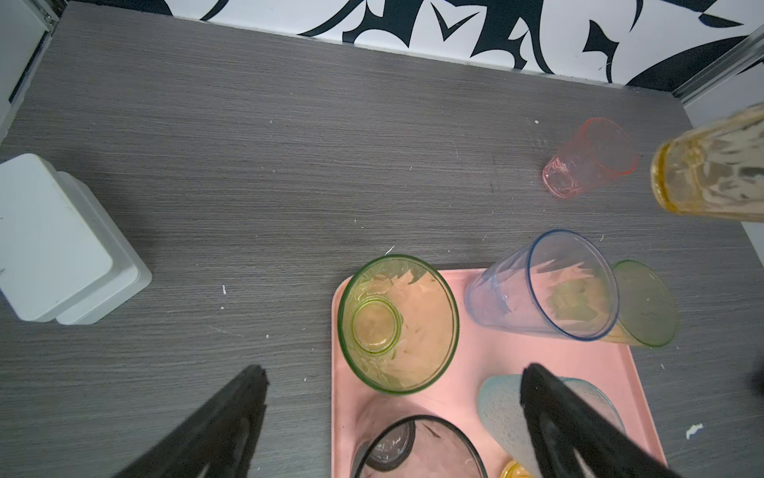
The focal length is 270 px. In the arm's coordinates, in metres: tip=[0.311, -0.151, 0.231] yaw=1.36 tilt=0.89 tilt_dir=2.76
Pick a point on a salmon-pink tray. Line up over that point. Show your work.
Salmon-pink tray: pixel (492, 352)
Where the gripper would land: (364, 369)
Gap right in the image ≈ 0.171 m
Gap up in the image ≈ 0.006 m
Image right, in the arm's axes = (cos(yaw), sin(yaw)) = (cos(1.36), sin(1.36)) = (0.209, 0.978)
Image up, in the arm's axes = (-sin(yaw), cos(yaw)) = (-0.978, 0.209)
Move = gap right × image right + gap up × image up = 0.171 × (0.209, 0.978) + 0.006 × (-0.978, 0.209) = (0.030, 0.168) m
Target = tip + move = (0.311, -0.151) + (0.030, 0.168) = (0.341, 0.017) m
Length of the move = √(0.030² + 0.168²) = 0.171 m
Lined up before moving (within 0.02 m)? 0.171 ≥ 0.02, so no
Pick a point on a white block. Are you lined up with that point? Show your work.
White block: pixel (96, 264)
Where the gripper would land: (364, 369)
Gap right in the image ≈ -0.223 m
Gap up in the image ≈ 0.075 m
Image right, in the arm's axes = (cos(yaw), sin(yaw)) = (cos(1.36), sin(1.36)) = (0.209, 0.978)
Image up, in the arm's axes = (-sin(yaw), cos(yaw)) = (-0.978, 0.209)
Move = gap right × image right + gap up × image up = -0.223 × (0.209, 0.978) + 0.075 × (-0.978, 0.209) = (-0.120, -0.202) m
Target = tip + move = (0.311, -0.151) + (-0.120, -0.202) = (0.191, -0.353) m
Length of the move = √((-0.120)² + (-0.202)²) = 0.235 m
Lined up (within 0.02 m)? 0.235 ≥ 0.02, so no
